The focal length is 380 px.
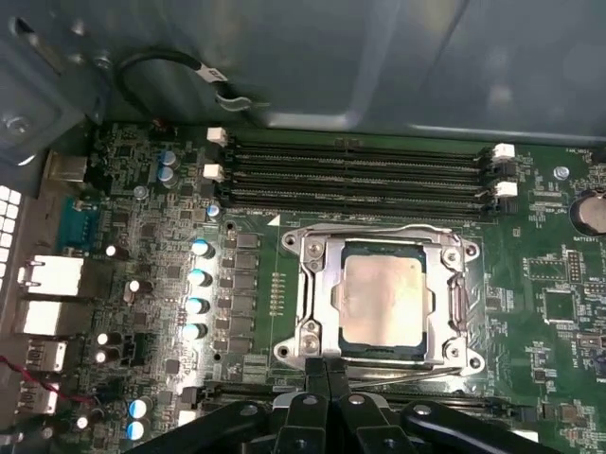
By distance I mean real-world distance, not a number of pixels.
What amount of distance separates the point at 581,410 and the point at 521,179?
0.390 ft

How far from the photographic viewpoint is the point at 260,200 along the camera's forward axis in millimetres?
198

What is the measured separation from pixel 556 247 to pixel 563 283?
0.062 ft

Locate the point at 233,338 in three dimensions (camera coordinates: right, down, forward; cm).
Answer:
(-3.2, 5.1, 17.8)

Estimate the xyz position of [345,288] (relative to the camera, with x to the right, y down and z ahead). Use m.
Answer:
(0.022, 0.028, 0.184)

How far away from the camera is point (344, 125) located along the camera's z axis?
20.7 centimetres

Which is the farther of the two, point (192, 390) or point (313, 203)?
point (313, 203)

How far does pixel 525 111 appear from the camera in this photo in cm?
18.1

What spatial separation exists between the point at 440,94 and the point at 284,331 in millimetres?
135

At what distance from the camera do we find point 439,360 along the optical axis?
0.585 feet

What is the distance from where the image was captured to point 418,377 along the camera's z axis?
18.0 cm

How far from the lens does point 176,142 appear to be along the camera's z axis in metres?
0.207

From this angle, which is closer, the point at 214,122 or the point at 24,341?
the point at 24,341

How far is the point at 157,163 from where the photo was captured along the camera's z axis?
0.205 metres

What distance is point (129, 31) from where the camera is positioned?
14.5cm

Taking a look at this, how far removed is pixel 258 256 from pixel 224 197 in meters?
0.035
